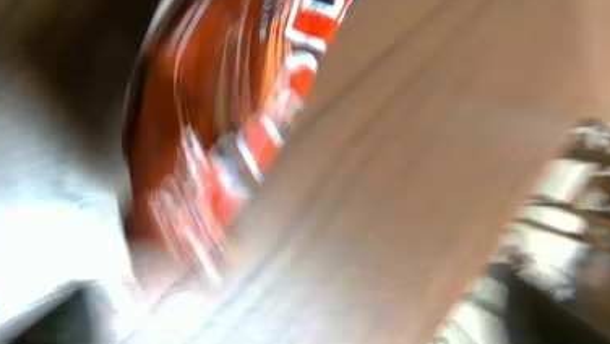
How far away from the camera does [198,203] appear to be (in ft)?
0.426

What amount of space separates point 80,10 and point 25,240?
0.064 m

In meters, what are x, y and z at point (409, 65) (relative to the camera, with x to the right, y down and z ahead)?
(0.045, -0.046, 0.227)

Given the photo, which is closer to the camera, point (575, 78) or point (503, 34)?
point (503, 34)

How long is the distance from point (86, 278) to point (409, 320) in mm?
210

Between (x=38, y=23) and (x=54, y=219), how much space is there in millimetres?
54

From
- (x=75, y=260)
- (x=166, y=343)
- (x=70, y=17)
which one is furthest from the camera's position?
(x=166, y=343)

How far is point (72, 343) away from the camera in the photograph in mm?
81

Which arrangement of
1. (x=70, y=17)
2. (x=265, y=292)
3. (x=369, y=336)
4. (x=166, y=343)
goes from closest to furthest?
(x=70, y=17) < (x=166, y=343) < (x=265, y=292) < (x=369, y=336)

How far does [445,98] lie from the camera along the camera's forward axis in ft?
0.838

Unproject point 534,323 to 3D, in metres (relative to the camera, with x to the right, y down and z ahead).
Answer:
(0.033, 0.022, 0.080)

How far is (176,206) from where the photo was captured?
0.129m

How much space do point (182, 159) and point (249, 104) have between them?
0.021 metres

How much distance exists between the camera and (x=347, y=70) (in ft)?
0.664

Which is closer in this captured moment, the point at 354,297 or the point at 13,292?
the point at 13,292

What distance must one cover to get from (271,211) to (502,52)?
158 mm

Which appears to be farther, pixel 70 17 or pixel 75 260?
pixel 75 260

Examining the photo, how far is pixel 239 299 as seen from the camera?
21.1 centimetres

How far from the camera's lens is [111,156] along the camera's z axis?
0.491ft

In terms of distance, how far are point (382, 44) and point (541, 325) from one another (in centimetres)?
15.1

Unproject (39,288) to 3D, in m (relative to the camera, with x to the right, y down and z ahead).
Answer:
(-0.076, 0.033, 0.151)

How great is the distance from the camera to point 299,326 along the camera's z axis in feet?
0.804

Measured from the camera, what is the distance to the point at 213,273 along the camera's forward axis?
19.5 cm
